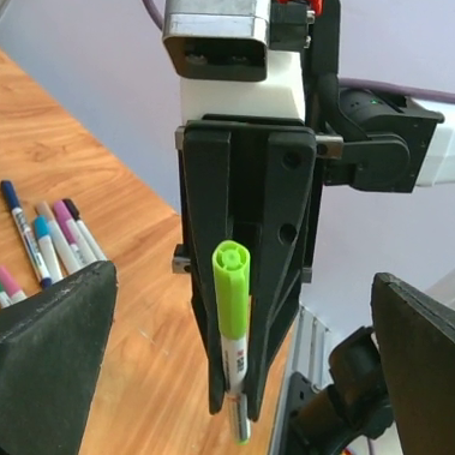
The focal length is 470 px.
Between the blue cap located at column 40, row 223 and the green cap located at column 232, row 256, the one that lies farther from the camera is the blue cap.
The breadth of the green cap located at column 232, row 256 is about 1.1 cm.
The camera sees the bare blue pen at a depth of 48.7 cm.
